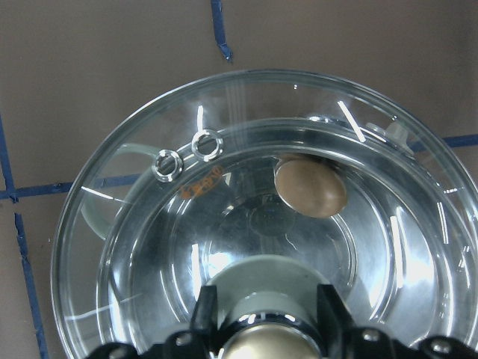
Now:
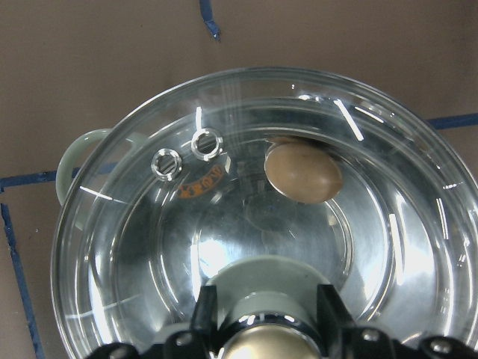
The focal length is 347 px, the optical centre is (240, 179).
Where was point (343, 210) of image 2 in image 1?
[347, 224]
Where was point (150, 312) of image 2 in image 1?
[163, 320]
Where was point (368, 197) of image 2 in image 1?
[372, 212]
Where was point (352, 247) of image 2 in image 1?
[356, 260]
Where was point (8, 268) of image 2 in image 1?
[19, 277]
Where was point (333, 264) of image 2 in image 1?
[338, 276]
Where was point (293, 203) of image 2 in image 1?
[300, 217]
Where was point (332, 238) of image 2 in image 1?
[337, 251]
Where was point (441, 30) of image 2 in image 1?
[440, 57]
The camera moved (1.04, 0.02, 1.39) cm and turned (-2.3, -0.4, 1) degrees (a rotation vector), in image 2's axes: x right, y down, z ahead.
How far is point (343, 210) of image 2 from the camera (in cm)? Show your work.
Same point in image 1: (347, 224)
Lens distortion: small
Without the rotation = (347, 224) rotated by (2.3, 0.4, -1) degrees = (350, 208)
Parallax in x = 350 − 343 = 7 px, too small to triangulate
Estimated depth ≈ 27.6 cm
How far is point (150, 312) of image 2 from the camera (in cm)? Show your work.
Same point in image 1: (163, 320)
Lens distortion: small
Without the rotation = (163, 320) rotated by (2.3, 0.4, -1) degrees = (169, 305)
Parallax in x = 169 − 150 = 19 px
Pixels from centre = 169 − 240 = -71 px
Depth = (focal length × move right − pixels from centre × move ahead) / parallax = (347 × 1.04 − (-71) × 1.39) / 19 = (360.88 − (-98.69)) / 19 = 459.57 / 19 = 24.2 cm
